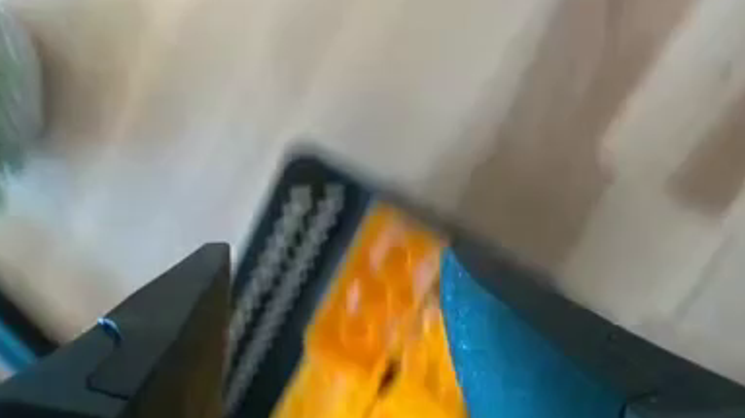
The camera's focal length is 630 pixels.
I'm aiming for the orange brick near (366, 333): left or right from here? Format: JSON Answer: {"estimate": "right"}
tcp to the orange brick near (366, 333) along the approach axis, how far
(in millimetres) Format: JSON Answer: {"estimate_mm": 104}
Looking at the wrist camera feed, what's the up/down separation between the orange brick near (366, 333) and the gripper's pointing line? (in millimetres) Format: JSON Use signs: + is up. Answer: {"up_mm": -83}
